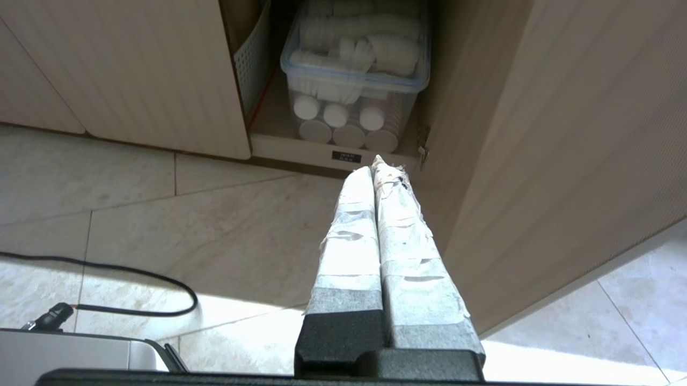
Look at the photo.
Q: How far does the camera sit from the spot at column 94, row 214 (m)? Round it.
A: 0.80
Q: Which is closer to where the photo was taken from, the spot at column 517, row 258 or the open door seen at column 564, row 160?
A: open door seen at column 564, row 160
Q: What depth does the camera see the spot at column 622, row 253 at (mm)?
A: 238
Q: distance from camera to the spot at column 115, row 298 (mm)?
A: 697
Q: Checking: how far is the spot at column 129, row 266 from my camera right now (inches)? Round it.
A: 29
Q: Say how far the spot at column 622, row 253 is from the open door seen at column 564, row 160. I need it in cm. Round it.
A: 10
